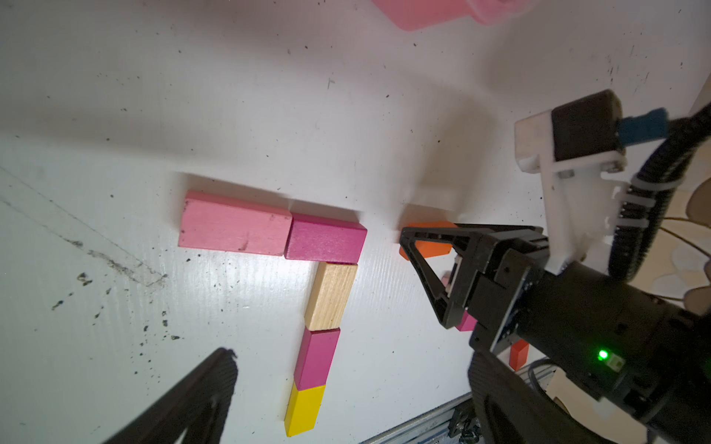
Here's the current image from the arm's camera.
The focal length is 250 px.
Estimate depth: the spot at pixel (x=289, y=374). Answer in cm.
about 23.4 centimeters
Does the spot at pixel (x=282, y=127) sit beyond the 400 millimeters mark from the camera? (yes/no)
no
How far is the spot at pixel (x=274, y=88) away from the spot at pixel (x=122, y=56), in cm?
about 6.8 centimeters
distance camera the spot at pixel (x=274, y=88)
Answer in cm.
about 14.6 centimeters
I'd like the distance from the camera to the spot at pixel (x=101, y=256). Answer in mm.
about 138 millimeters
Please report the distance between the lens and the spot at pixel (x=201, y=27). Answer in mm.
about 123 millimeters
